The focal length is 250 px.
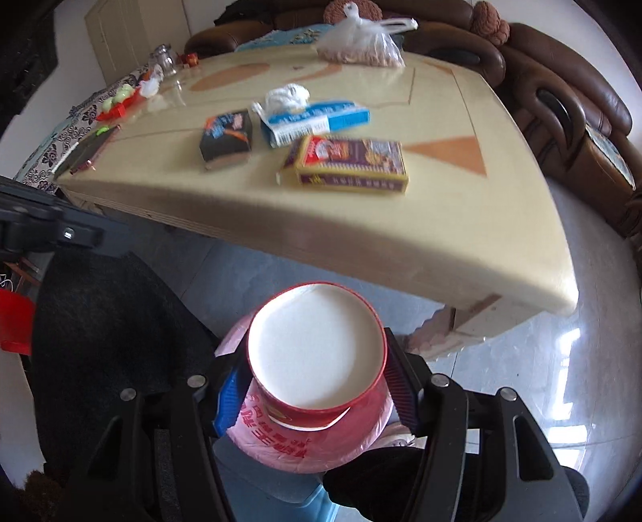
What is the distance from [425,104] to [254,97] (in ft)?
0.89

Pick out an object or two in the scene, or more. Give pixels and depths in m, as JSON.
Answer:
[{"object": "red paper cup", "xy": [317, 353], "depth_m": 0.086}]

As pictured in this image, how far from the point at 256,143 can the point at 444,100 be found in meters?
0.33

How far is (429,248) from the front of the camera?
171 mm

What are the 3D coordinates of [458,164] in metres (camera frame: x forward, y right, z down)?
(0.214, 0.149, -0.114)

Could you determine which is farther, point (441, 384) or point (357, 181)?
point (357, 181)

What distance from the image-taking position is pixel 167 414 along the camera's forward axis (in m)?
0.06

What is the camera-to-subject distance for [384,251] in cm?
18.5

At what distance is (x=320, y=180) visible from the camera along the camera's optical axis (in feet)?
0.62

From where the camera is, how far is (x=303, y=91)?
238 mm

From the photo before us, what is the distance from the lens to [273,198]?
199mm

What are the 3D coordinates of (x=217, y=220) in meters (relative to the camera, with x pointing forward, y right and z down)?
(0.235, -0.103, -0.051)

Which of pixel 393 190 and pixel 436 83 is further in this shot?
pixel 436 83

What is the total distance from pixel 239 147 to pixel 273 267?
50.3cm

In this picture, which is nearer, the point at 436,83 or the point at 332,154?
the point at 332,154

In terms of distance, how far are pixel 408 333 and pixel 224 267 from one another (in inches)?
22.07

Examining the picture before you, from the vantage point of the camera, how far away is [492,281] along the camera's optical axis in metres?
0.16

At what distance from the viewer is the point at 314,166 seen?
0.18 meters
